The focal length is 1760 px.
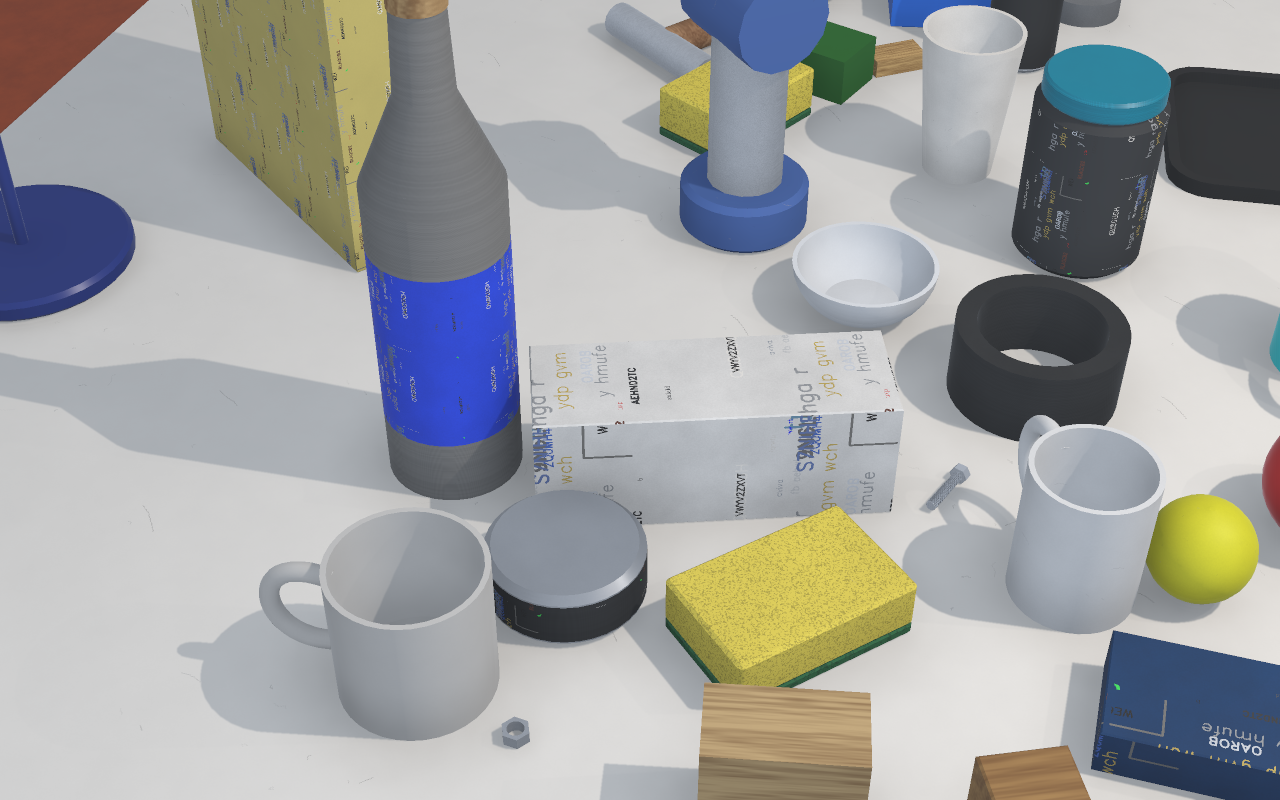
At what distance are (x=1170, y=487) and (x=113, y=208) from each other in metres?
0.70

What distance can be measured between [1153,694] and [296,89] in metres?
0.63

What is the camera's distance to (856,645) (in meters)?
0.89

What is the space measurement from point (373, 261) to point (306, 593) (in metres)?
0.18

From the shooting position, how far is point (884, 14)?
1414 millimetres

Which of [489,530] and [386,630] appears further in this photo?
[489,530]

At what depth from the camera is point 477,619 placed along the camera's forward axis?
2.709ft

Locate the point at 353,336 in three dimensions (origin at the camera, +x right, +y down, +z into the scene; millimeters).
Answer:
(-178, -39, 1094)

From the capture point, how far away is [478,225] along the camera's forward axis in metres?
0.87

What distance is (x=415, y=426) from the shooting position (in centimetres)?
95.1

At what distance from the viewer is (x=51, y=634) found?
905mm

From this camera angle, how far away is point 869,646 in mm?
894

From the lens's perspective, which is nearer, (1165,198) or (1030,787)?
(1030,787)

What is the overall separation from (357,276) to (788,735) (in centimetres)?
49.7

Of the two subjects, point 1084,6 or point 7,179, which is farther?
point 1084,6

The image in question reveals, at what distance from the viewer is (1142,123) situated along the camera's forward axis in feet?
3.51

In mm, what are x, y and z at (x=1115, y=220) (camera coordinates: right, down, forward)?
(298, -113, 1106)
